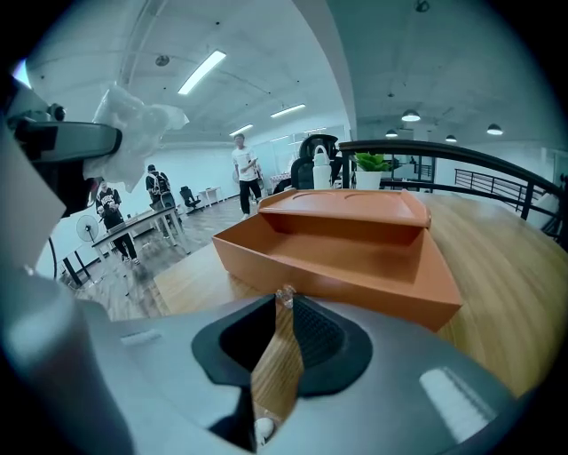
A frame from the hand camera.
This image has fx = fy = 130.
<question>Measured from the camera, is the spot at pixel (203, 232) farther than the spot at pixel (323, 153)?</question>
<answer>yep</answer>
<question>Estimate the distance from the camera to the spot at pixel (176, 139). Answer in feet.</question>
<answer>~12.5 ft</answer>
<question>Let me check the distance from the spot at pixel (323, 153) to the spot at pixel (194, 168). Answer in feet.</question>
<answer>~19.8 ft</answer>
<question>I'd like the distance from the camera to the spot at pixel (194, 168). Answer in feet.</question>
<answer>~15.4 ft</answer>
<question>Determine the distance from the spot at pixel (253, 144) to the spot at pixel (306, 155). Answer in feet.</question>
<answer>~17.9 ft</answer>
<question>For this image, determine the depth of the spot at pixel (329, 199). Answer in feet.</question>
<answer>~0.7 ft</answer>
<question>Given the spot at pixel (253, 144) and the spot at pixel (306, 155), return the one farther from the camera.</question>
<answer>the spot at pixel (253, 144)</answer>
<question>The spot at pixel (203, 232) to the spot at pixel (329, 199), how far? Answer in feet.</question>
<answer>~10.0 ft</answer>
